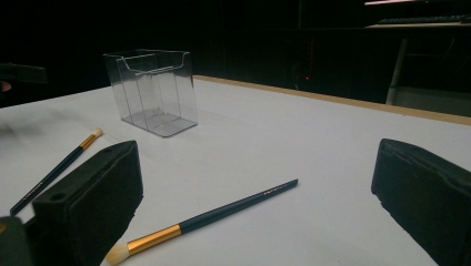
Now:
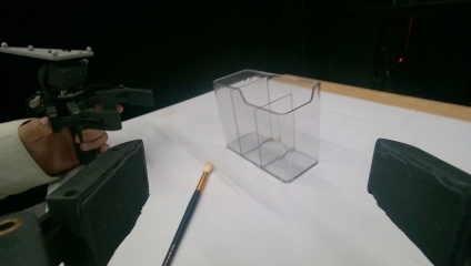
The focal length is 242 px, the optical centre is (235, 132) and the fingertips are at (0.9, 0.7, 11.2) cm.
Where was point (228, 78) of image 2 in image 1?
[118, 54]
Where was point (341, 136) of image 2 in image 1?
[224, 110]
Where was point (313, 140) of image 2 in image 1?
[193, 110]
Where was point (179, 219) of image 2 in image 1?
[54, 166]
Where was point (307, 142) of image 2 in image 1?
[190, 112]
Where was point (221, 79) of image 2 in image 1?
[111, 54]
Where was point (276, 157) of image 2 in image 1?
[162, 123]
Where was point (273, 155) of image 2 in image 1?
[160, 122]
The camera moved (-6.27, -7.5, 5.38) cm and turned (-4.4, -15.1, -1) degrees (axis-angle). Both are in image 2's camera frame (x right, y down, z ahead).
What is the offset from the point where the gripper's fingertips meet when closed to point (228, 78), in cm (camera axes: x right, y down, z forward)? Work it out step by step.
In image 1: (118, 54)
Lens distortion: small
Without the rotation = (118, 54) rotated by (4.4, 15.1, 1) degrees = (189, 39)
Parallax in x = 189 - 228 = -39 px
Pixels from centre = 189 - 235 = -46 px
Depth = (focal length * move right - pixels from centre * move ahead) / parallax = (242 * (-6.27) - (-46) * 5.38) / (-39) = (-1517.34 - (-247.48)) / (-39) = -1269.86 / (-39) = 32.6 cm
Right of the camera = (x - centre x) * depth / focal length = (228 - 235) * 32.6 / 242 = -0.9 cm
Down from the camera = (y - centre y) * depth / focal length = (78 - 132) * 32.6 / 242 = -7.3 cm
From the fingertips = (right, down, depth) - fingertips = (-0.9, -7.3, 32.6) - (0.9, 0.7, 11.2) = (-1.8, -8.0, 21.4) cm
Between the fingers? no
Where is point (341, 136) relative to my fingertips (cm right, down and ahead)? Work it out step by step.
In image 1: (224, 110)
Lens distortion: small
Without the rotation = (224, 110) rotated by (4.4, 15.1, 1) degrees = (289, 91)
Parallax in x = 289 - 341 = -52 px
Pixels from centre = 289 - 235 = 54 px
Depth = (focal length * move right - pixels from centre * move ahead) / parallax = (242 * (-6.27) - 54 * 5.38) / (-52) = (-1517.34 - 290.52) / (-52) = -1807.86 / (-52) = 34.8 cm
Right of the camera ~ 15.4 cm
Down from the camera ~ 0.6 cm
From the fingertips = (right, down, depth) - fingertips = (15.4, 0.6, 34.8) - (0.9, 0.7, 11.2) = (14.5, -0.1, 23.6) cm
Between the fingers? no
